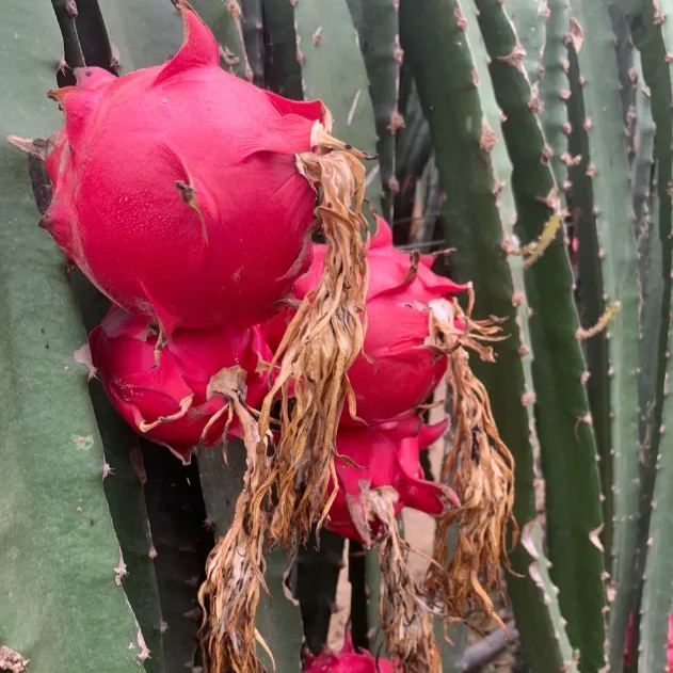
### Of the spot at pixel <307, 12> and the pink dragon fruit at pixel <182, 188>, which lies nearer to the camera?
pink dragon fruit at pixel <182, 188>

### Of the spot at pixel <125, 523> and the dried brown calyx at pixel <320, 345>, which lies nearer to the camera?
dried brown calyx at pixel <320, 345>

### How far is the dried brown calyx at pixel <320, 345> away from the pink dragon fruit at pixel <182, 188> in inches? Roughly is fine. Digits only.
3

### Give the depth of the spot at pixel <250, 196> relative to the camera. Use inches. Roughly is fine. Digits only.
16

### Could you tell me how far apart the spot at pixel <125, 523> and the spot at pixel <250, 196> really are in inches? Roughly is fine. Digits only.
7

### How far is the spot at pixel <80, 202> to the spot at pixel <307, 12> in inches? Roughly is fine. Digits only.
9

### What's the distance from my viewpoint to the spot at pixel <80, 202> in inches? Roughly is fine. Digits only.
16

